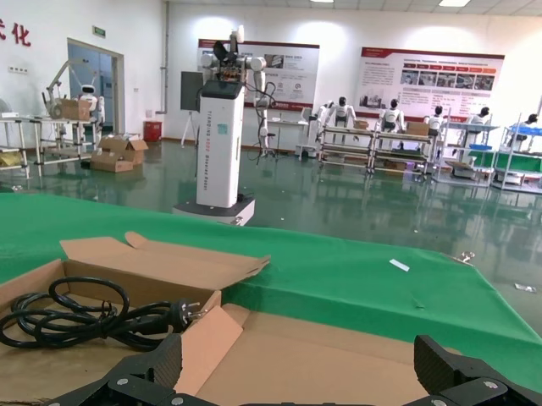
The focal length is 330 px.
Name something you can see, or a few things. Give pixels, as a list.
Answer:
- lone cable (85, 318)

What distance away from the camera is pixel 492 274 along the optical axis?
8.137 ft

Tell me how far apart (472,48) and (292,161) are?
146.57 inches

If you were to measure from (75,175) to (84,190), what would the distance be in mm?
775

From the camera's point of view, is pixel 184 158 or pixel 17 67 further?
pixel 184 158

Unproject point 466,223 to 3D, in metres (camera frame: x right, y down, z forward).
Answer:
(2.102, 0.204, 3.580)

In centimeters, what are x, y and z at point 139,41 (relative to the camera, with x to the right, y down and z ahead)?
(-252.6, -310.8, 622.1)

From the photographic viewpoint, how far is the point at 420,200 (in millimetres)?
4368

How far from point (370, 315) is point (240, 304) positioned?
190 mm

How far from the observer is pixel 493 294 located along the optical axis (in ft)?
1.86

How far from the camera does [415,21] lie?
19.209 feet

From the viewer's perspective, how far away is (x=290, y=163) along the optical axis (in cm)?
595.4

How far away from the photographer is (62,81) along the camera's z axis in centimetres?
498.4

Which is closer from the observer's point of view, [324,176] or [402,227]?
[402,227]

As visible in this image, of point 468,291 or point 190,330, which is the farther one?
point 468,291

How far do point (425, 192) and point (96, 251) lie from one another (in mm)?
4927

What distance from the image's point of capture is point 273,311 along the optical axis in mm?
491

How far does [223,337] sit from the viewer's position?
38.4cm
